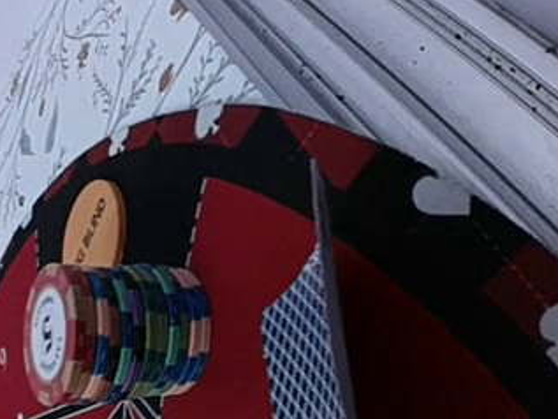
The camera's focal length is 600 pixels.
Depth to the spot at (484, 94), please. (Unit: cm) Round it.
~18 centimeters

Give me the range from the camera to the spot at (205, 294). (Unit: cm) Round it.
~17 centimeters

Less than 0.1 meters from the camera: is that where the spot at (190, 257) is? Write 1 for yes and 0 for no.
0

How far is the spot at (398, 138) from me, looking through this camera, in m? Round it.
~0.16 meters

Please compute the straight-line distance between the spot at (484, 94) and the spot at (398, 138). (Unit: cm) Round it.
~4 centimeters

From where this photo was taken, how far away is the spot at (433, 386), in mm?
~116 millimeters

